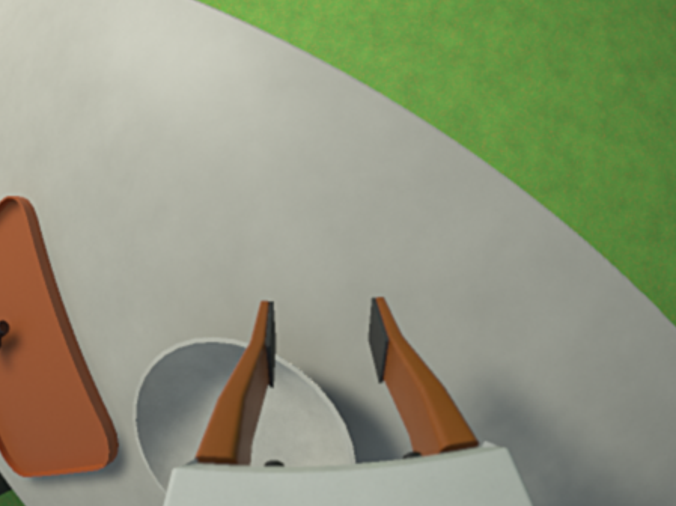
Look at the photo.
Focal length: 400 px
Q: In this image, how far are the gripper's fingertips from the tray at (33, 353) in inches?
A: 14
Q: Is the gripper going to be short of the bowl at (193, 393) even after moving 5 inches in the direction it points? True or false?
A: false
Q: Which way, and how far, should the hand shift sideways to be centered on the bowl in inches?
A: left 3
